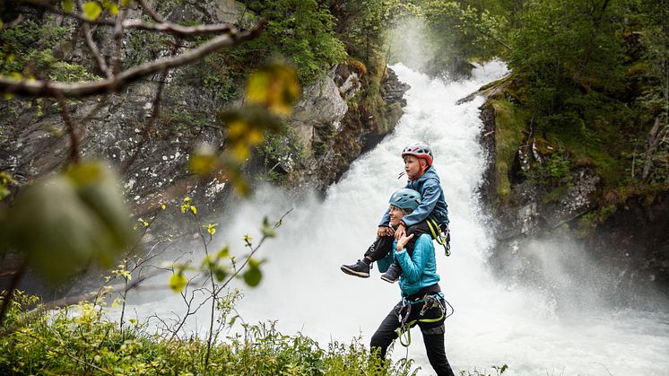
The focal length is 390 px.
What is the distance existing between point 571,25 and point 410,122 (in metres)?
5.55

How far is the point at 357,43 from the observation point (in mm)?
12914

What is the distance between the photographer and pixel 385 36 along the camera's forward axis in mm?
13648

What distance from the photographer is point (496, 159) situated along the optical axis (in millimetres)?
11641

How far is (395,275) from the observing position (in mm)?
3783

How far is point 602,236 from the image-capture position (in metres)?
10.9

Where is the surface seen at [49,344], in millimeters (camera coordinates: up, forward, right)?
(-1172, 2914, -2139)

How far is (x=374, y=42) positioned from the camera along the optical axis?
13297 millimetres

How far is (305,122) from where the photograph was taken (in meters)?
10.3

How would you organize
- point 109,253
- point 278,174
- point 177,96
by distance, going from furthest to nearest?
point 278,174 > point 177,96 > point 109,253

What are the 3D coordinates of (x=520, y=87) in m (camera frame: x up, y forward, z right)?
(3.36, 12.97, 6.22)

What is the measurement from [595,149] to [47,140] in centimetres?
1345

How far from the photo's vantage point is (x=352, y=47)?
1280cm

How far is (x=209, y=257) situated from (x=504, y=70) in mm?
21608

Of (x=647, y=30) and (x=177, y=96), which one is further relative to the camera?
(x=647, y=30)

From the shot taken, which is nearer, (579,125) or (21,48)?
(21,48)

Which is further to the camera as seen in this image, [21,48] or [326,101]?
[326,101]

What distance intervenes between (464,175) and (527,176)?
1.73 m

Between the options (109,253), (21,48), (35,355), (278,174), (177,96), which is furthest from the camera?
(278,174)

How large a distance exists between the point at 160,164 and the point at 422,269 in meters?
6.28

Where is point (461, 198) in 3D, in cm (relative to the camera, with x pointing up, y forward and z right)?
(-32, 1147, 375)

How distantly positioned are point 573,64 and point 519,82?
166cm

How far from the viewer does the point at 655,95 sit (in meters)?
9.92
